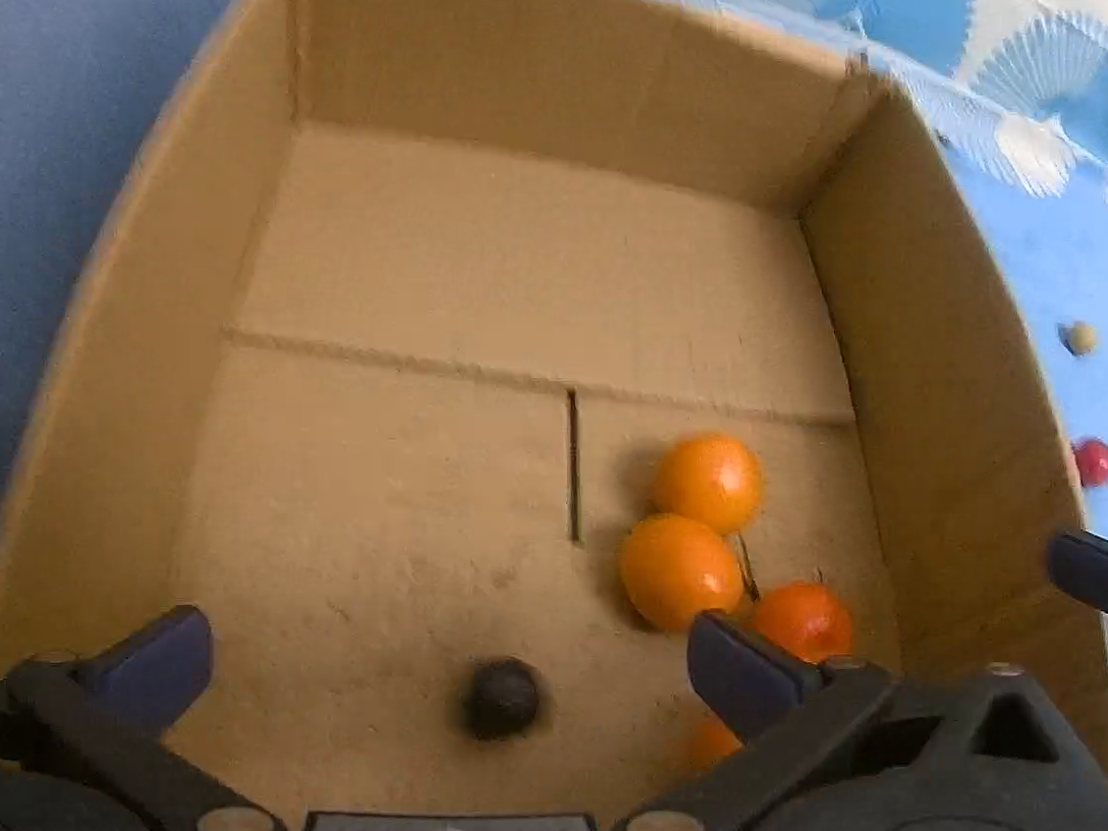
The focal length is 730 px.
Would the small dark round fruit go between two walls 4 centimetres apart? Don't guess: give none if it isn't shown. Yep
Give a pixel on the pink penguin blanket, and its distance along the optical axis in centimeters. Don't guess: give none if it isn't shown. none
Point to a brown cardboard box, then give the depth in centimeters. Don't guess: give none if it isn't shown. (544, 67), 29.2 centimetres
